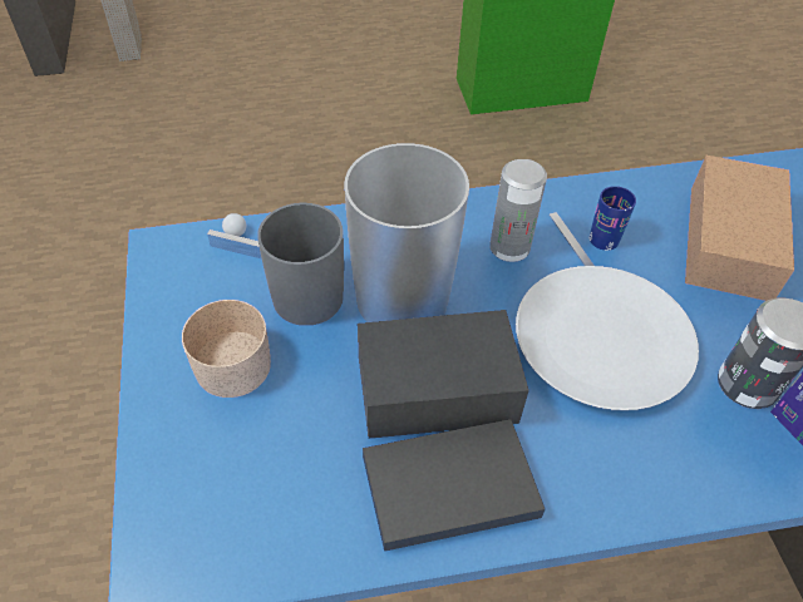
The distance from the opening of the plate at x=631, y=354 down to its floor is 16 mm.
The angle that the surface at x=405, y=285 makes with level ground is 87 deg.
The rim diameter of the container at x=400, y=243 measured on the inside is 125 mm.
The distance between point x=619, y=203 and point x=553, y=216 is 89 mm.
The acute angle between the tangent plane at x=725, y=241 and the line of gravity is 90 deg.
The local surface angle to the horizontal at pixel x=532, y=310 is 24 deg.
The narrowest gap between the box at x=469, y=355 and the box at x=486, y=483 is 5 mm.
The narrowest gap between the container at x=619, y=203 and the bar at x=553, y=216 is 17 mm.
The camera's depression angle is 51 deg.
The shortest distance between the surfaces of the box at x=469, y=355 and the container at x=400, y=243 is 22 mm.
